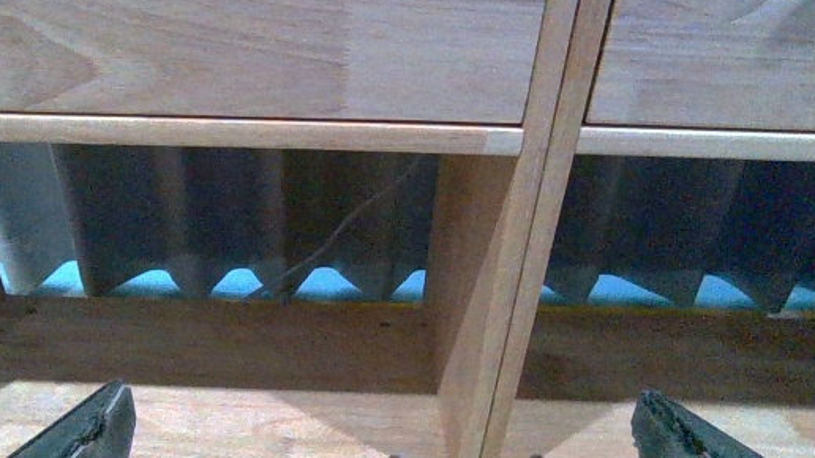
Question: is the gripper right of the upright divider at column 533, row 299
Reply YES or NO.
Answer: NO

Question: Along the tool's pointing axis, how far past the tip is the upright divider at column 533, row 299? [cm] No need to be exact. Just the number.
Answer: 32

